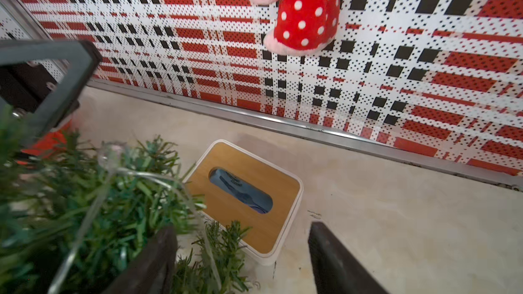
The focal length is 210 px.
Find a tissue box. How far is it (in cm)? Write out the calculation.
Pixel: (242, 195)
Opposite edges: (189, 174), (290, 225)
Span in the image = sqrt((290 - 189)^2 + (225 - 174)^2) = 113 px
Real span ≈ 18.1 cm
Depth = focal length * real span / span in the image = 210 * 18.1 / 113 = 33.6 cm
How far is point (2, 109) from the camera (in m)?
0.140
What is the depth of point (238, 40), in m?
0.423
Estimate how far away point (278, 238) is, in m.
0.286
